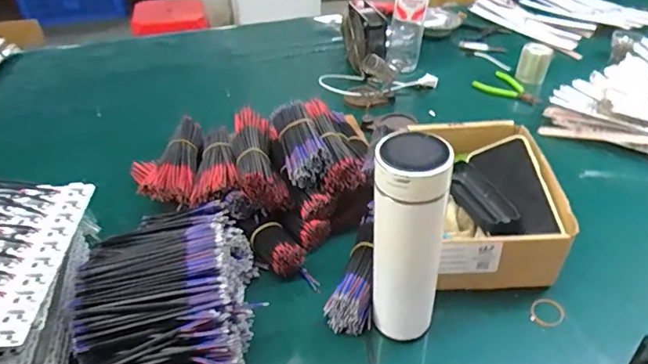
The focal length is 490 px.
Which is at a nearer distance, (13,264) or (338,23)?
(13,264)

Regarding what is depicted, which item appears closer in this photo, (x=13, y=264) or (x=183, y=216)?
(x=13, y=264)

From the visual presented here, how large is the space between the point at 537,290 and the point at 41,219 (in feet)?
1.752

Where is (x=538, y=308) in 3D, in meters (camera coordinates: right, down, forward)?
(0.238, 0.140, 0.533)

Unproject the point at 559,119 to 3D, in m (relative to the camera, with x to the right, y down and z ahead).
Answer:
(0.393, -0.105, 0.807)

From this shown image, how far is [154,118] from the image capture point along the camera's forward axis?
3.093 feet

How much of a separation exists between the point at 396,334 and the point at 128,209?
0.372 meters

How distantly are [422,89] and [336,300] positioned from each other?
0.515 m

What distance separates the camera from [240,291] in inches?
21.16

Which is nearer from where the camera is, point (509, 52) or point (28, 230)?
point (28, 230)

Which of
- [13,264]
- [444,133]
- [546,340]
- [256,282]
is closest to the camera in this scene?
[13,264]

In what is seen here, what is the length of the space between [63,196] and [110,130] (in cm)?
40.0

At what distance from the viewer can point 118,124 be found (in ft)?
2.898

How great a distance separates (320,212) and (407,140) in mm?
218

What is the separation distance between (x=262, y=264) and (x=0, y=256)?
264 mm

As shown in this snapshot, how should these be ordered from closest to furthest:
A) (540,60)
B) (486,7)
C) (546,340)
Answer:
(546,340), (540,60), (486,7)

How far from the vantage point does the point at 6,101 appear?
2.860ft

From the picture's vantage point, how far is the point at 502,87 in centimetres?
94.4

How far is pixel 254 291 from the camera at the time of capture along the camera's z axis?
56.8cm

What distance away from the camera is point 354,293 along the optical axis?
50.5 cm

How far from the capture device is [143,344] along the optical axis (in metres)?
0.464

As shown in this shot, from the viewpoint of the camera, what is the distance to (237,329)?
496 millimetres

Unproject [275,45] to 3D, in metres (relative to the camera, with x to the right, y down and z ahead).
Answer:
(-0.106, -0.302, 1.081)
